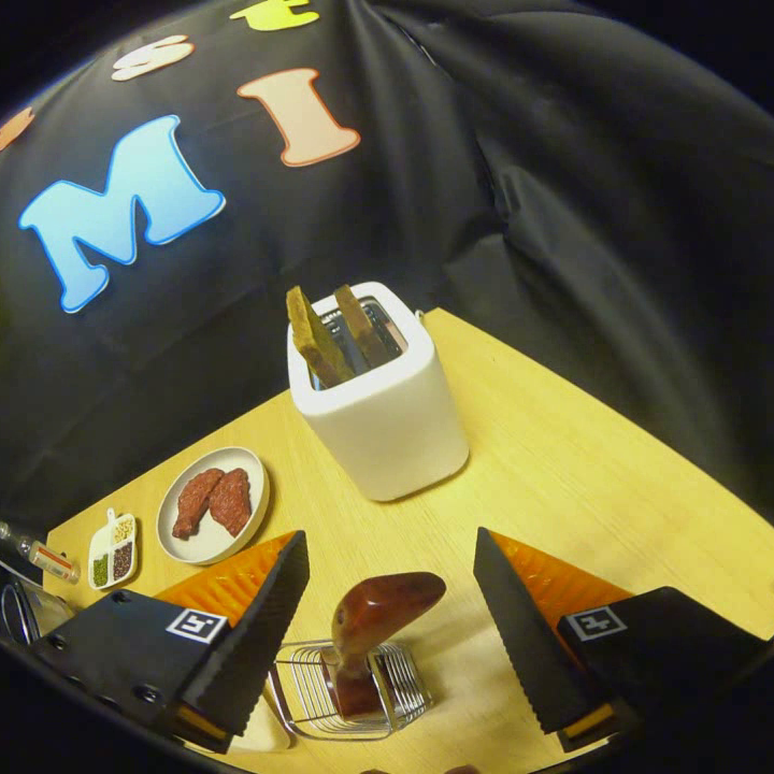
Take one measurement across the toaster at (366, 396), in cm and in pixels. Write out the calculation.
True span ≈ 11.1 cm
Edges: (307, 421), (441, 365)
Span in pixels = √((441 - 307)² + (421 - 365)²) = 145 px
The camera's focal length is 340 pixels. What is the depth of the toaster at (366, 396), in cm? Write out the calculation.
Depth = focal length · true span / span in pixels = 340 · 11.1 / 145 = 26.0 cm
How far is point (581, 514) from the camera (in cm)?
24.9
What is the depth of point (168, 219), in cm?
42.9
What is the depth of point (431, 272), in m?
0.74
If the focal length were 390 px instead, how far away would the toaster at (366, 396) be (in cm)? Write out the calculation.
Depth = focal length · true span / span in pixels = 390 · 11.1 / 145 = 29.9 cm
